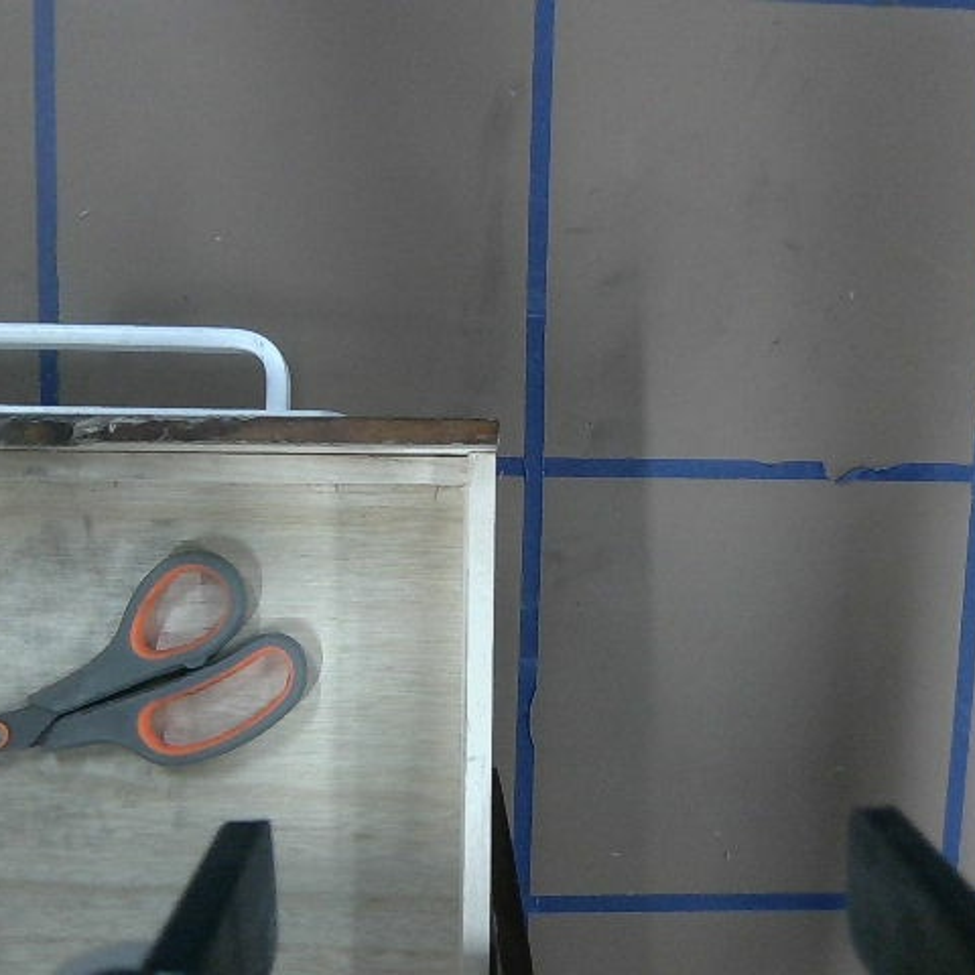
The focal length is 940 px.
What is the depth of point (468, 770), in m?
0.333
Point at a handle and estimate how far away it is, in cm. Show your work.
Pixel: (256, 685)
Opposite edges: (166, 681), (198, 760)
Size in the image = √((198 - 166)² + (760 - 681)²) = 85 px
Real size ≈ 3.4 cm
Depth = focal length · real size / size in the image = 940 · 3.4 / 85 = 37.6 cm
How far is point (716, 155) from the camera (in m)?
0.473
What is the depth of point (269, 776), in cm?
37.8
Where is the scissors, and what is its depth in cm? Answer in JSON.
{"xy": [165, 691], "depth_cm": 36.5}
